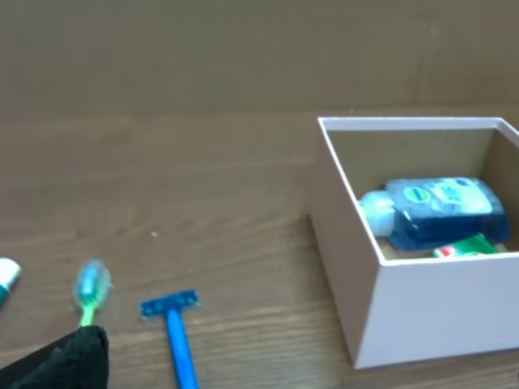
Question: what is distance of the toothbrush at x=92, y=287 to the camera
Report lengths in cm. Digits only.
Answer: 31

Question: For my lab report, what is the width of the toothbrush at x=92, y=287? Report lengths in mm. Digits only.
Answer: 22

